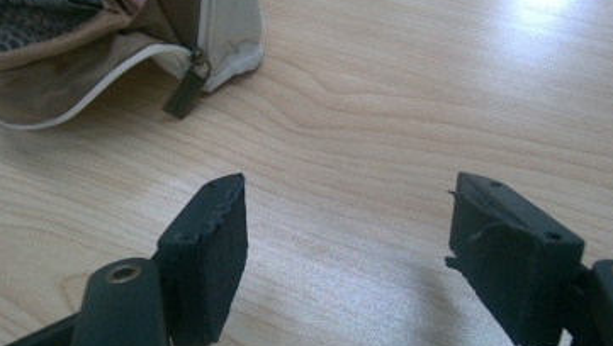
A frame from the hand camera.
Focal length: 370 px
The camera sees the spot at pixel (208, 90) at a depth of 6.9 inches.
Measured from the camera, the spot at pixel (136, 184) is 5.9 inches away.
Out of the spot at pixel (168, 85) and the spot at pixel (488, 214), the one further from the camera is the spot at pixel (168, 85).
